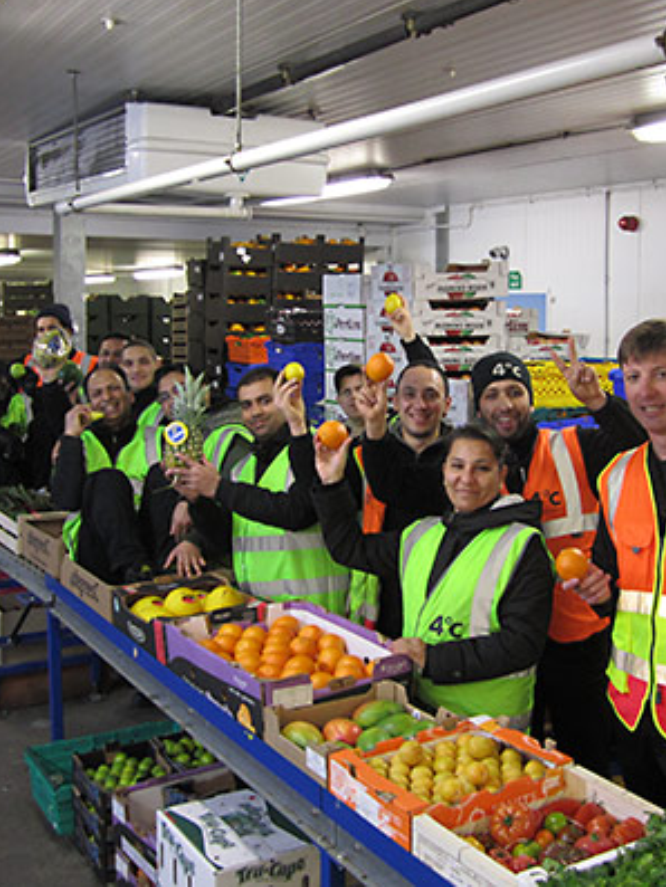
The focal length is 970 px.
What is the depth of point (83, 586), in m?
3.986
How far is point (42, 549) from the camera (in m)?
4.727
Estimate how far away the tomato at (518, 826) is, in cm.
206.1
